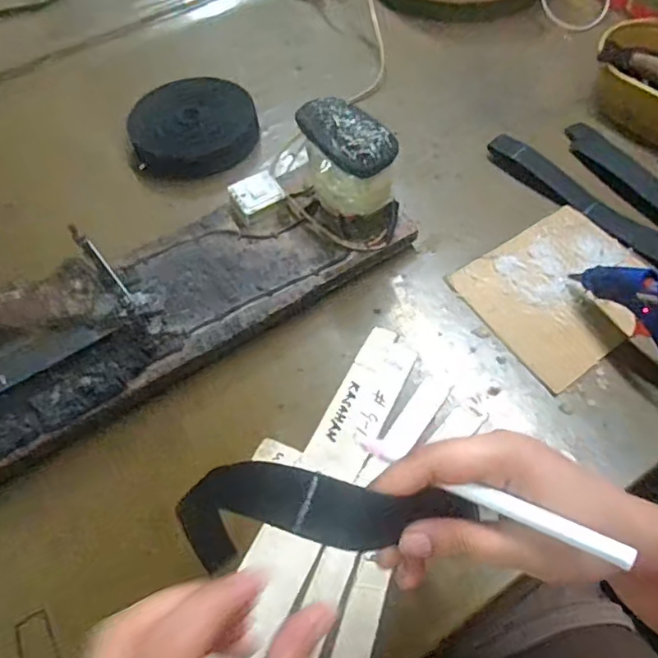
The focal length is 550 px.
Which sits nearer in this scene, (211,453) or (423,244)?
(211,453)

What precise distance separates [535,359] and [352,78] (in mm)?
450

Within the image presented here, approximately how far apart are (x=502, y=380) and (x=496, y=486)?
10.65 inches

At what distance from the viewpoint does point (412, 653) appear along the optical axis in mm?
379

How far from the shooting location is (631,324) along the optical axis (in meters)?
0.490

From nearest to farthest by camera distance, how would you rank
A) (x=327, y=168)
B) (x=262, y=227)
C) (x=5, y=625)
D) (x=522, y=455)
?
(x=522, y=455) < (x=5, y=625) < (x=327, y=168) < (x=262, y=227)

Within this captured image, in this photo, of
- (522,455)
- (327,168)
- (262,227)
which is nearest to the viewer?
(522,455)

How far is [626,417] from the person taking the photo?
17.80 inches

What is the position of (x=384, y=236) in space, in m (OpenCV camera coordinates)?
(0.060, -0.088, 0.554)

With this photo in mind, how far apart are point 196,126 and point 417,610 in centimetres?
56.6

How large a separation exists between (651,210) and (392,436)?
380 mm

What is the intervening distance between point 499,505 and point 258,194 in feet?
1.414

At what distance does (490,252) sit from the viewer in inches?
22.16

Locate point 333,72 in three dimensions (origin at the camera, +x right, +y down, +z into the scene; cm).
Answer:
(1.3, -32.5, 75.3)

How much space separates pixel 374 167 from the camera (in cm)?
48.5

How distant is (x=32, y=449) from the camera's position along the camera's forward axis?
0.463m

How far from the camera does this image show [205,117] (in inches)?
26.63

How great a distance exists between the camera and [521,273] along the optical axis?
54.6 centimetres

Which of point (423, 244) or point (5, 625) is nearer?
point (5, 625)

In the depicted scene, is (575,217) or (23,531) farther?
(575,217)

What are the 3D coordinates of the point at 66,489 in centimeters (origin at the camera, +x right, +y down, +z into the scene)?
(-20.6, 13.2, 45.7)

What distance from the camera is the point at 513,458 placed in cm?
22.1

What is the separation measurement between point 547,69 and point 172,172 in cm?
49.6
